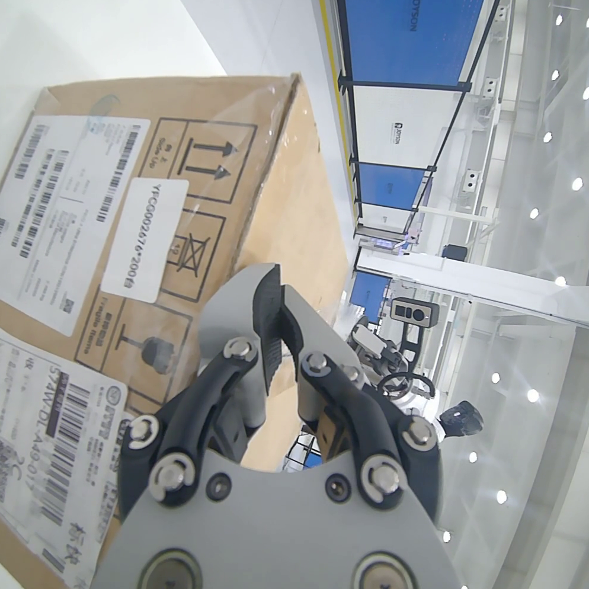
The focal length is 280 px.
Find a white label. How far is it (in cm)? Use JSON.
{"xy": [67, 178], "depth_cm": 13.0}
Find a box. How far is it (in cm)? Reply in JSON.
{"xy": [138, 193], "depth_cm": 11.6}
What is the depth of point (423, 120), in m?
2.750
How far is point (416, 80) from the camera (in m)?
2.356
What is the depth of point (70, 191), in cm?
12.7
